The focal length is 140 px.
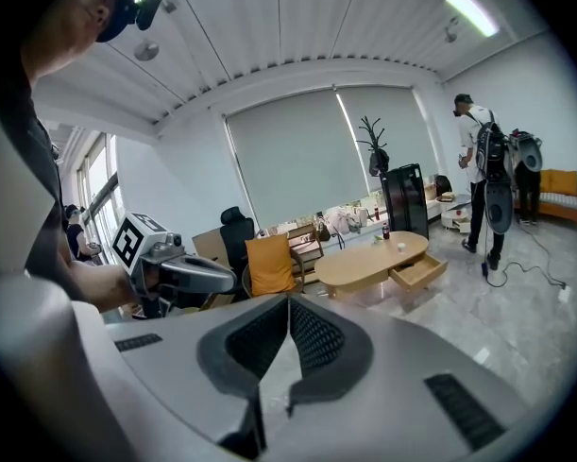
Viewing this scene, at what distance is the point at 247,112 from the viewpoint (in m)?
1.687

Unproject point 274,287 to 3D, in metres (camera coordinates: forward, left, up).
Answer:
(1.120, 0.116, -0.464)

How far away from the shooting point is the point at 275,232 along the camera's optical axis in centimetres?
225.7

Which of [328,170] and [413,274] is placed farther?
[328,170]

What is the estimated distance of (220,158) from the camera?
5.417 ft

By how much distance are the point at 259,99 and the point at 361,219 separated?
2280 mm

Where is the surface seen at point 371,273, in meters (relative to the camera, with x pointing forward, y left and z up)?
(0.857, -0.556, -0.290)

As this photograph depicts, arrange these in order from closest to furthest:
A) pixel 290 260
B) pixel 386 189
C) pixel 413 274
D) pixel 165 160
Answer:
1. pixel 413 274
2. pixel 290 260
3. pixel 386 189
4. pixel 165 160

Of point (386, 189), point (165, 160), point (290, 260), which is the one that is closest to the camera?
point (290, 260)

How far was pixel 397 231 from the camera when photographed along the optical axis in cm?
154.8

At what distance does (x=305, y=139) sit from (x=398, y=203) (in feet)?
4.947

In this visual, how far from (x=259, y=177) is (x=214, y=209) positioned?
2.489ft

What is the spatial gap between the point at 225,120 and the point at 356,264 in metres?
2.507

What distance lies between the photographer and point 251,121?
1.720m

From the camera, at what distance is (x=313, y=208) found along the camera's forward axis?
2.012m

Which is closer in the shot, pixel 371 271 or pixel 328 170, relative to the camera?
pixel 371 271

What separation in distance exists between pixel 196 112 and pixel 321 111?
182.9 cm

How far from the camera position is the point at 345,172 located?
1881 mm

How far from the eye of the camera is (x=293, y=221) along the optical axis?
2162 millimetres

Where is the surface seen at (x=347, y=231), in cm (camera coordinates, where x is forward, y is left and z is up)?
(187.1, -80.6, -1.6)

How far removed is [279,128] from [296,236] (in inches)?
61.06

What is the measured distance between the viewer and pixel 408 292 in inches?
27.67

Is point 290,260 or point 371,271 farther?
point 290,260
